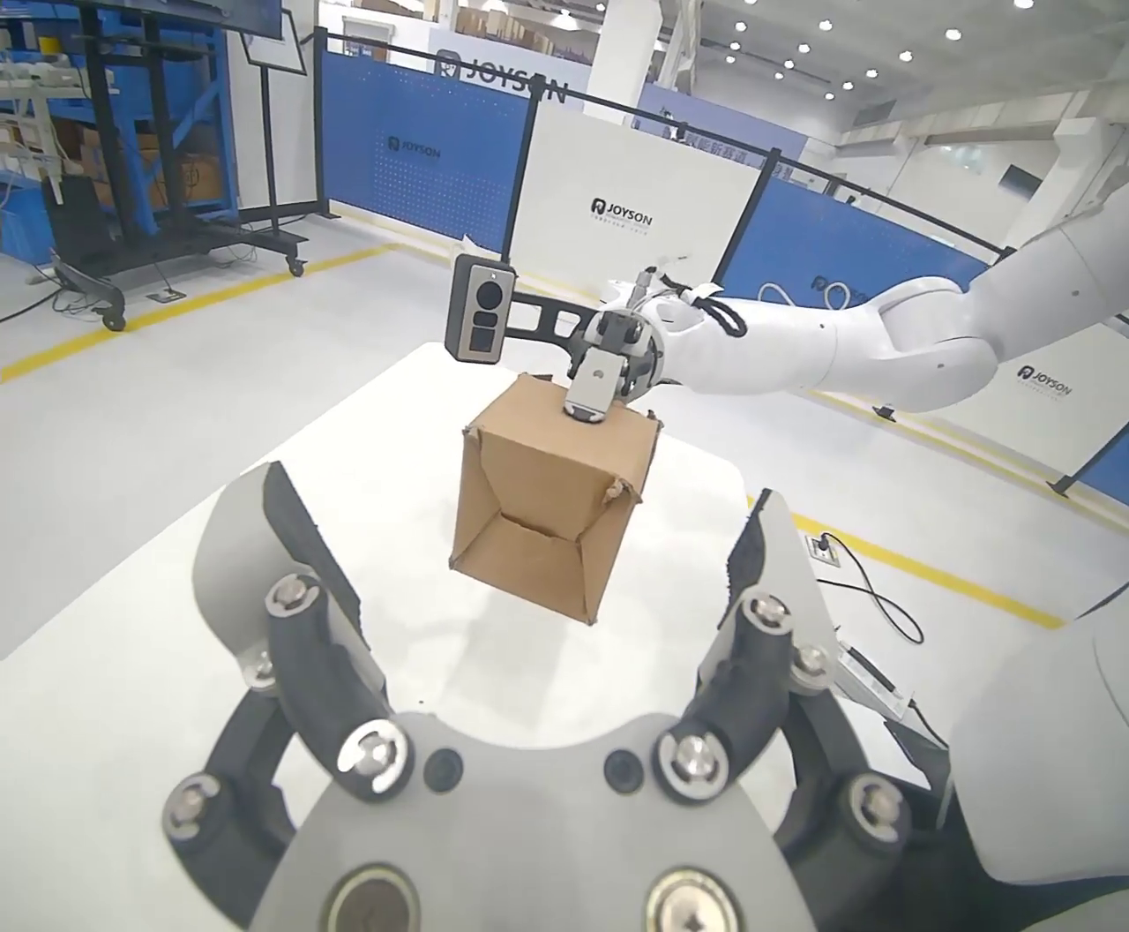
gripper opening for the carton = 74 mm
